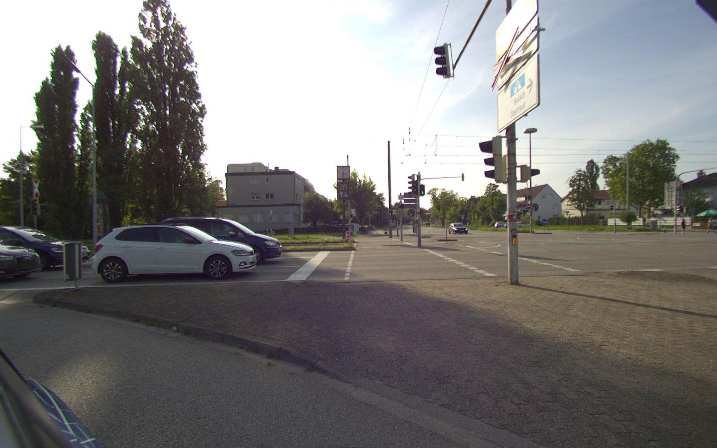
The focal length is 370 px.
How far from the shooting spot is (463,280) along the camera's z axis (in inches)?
355

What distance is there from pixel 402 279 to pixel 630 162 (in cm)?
7143

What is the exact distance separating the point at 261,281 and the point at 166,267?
8.02 ft

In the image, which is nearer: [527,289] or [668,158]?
[527,289]

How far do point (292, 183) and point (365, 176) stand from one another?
53.3ft

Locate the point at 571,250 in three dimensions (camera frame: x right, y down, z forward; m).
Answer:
(9.61, 1.20, 16.39)

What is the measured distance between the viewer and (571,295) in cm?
677

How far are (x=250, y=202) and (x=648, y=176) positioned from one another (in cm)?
6928

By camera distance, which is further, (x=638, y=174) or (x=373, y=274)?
(x=638, y=174)

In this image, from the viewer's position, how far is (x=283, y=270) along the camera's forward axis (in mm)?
11532

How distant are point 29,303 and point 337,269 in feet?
23.9

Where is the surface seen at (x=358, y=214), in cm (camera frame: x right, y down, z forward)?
(86, -131, 6031)

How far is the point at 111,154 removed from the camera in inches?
1748

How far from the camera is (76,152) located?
5497 centimetres

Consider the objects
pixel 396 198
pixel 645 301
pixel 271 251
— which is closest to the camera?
pixel 645 301

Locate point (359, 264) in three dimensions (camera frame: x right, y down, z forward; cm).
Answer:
(21, 138, 1278)

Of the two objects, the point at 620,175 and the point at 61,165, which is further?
the point at 620,175

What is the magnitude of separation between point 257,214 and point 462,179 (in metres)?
41.8

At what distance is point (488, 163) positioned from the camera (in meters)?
8.06

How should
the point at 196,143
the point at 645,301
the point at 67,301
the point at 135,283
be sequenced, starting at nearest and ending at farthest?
the point at 645,301 < the point at 67,301 < the point at 135,283 < the point at 196,143

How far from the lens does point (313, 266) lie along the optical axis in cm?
1223

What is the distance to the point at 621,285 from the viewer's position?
25.5 ft

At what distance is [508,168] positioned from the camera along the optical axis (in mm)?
8117
